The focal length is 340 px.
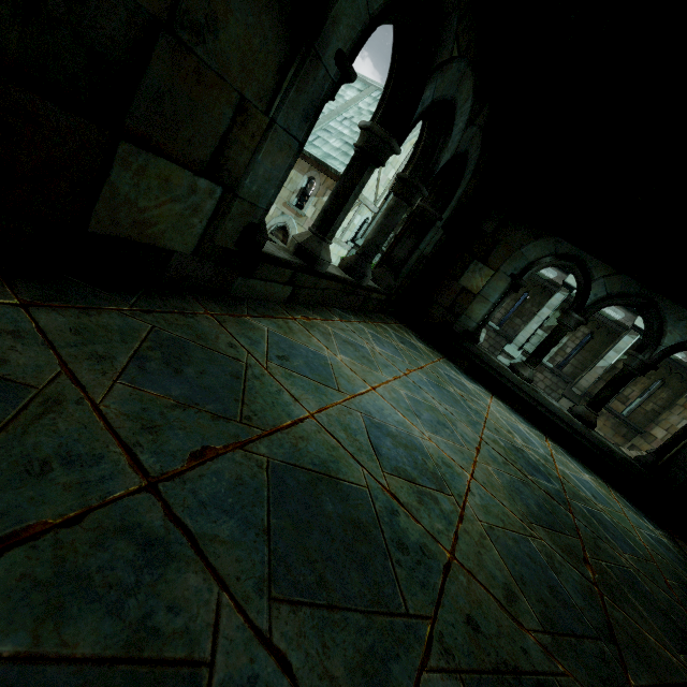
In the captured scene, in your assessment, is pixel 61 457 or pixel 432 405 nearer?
pixel 61 457

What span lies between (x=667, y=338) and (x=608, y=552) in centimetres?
319

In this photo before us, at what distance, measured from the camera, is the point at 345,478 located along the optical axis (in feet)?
4.86

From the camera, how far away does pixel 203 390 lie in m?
1.42

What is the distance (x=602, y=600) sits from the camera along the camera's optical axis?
189 cm

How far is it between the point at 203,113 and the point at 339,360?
1694mm

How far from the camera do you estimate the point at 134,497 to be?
91 centimetres

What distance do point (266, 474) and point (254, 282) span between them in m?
1.64

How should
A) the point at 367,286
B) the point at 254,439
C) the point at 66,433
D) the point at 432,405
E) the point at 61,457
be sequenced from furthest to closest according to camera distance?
the point at 367,286 > the point at 432,405 > the point at 254,439 > the point at 66,433 > the point at 61,457

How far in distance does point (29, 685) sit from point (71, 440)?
0.53 meters

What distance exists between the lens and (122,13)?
1138 mm

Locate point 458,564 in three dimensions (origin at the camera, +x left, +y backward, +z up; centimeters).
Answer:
(-49, -145, -93)

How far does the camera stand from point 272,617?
2.82ft

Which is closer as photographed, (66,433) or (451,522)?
(66,433)

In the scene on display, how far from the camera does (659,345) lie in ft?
14.3

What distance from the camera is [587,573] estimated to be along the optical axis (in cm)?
205

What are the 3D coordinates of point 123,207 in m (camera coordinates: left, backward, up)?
(0.98, -1.53, 0.60)

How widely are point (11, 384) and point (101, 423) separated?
252mm

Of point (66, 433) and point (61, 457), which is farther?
point (66, 433)

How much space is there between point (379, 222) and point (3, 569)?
371cm

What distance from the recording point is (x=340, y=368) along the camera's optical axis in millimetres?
2488

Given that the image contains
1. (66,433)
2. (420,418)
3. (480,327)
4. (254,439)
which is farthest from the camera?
(480,327)

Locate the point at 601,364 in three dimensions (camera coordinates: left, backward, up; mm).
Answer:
(-12894, -17156, -1045)
